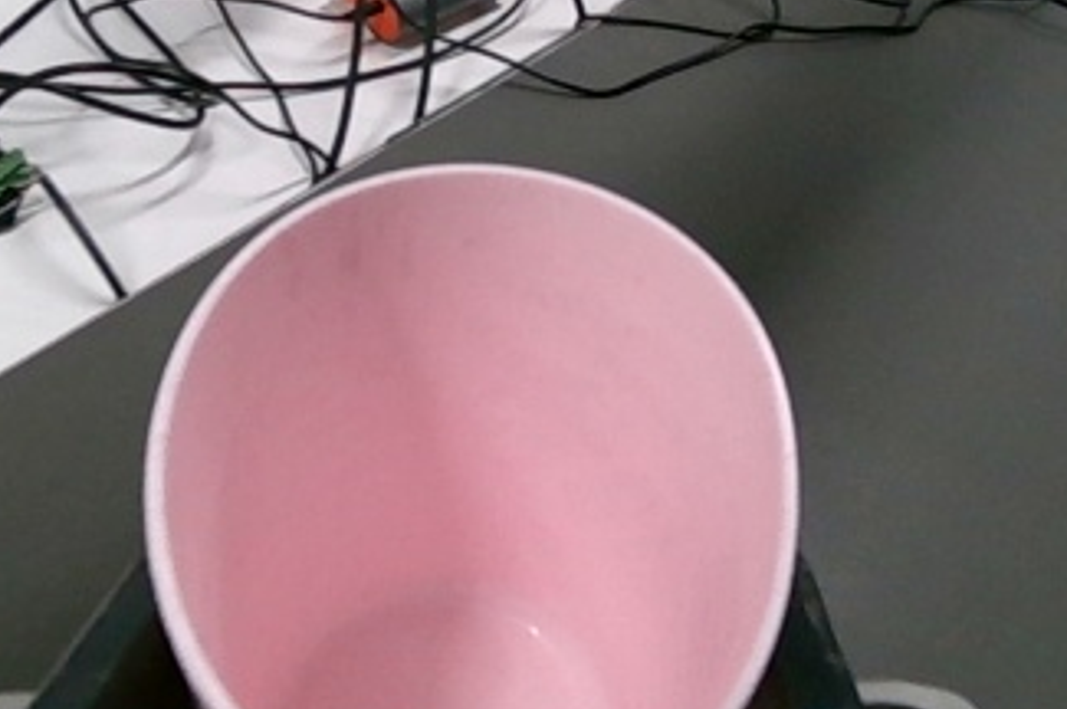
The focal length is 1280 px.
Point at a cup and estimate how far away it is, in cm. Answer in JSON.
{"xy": [471, 448], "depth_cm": 17.9}
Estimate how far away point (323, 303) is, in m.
0.15
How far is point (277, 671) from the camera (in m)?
0.18
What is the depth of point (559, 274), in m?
0.16
